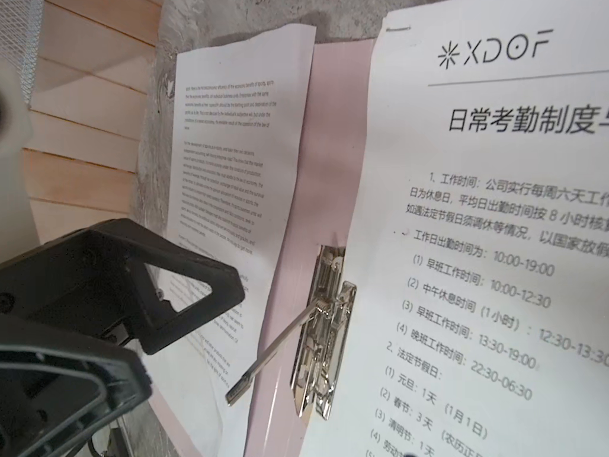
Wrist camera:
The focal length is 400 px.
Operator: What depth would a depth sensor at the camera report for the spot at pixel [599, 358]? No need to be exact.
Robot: I'd say 113 mm.
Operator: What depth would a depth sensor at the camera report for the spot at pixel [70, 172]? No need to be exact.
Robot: The spot at pixel [70, 172] sits about 625 mm away.
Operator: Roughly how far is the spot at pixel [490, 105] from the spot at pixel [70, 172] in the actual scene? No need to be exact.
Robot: It comes to 636 mm.
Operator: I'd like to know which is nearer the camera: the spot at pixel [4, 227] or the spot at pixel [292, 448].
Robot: Pretty sure it's the spot at pixel [4, 227].
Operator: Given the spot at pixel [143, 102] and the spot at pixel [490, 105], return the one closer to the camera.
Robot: the spot at pixel [490, 105]
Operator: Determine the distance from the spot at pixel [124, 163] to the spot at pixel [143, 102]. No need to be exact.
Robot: My estimate is 95 mm.
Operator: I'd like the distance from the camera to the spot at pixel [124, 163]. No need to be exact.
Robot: Roughly 663 mm.
